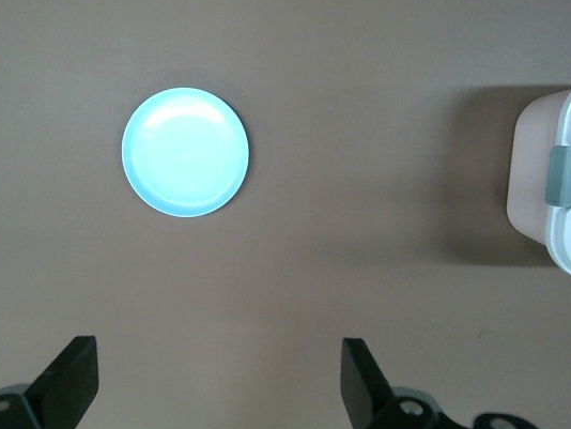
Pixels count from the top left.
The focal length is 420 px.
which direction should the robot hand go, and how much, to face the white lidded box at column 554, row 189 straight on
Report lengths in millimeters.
342 mm right, 54 mm up.
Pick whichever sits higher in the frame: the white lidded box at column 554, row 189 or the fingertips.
The white lidded box at column 554, row 189.
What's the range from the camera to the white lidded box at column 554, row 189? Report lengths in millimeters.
442 mm.
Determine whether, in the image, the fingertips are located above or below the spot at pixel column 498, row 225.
Below.
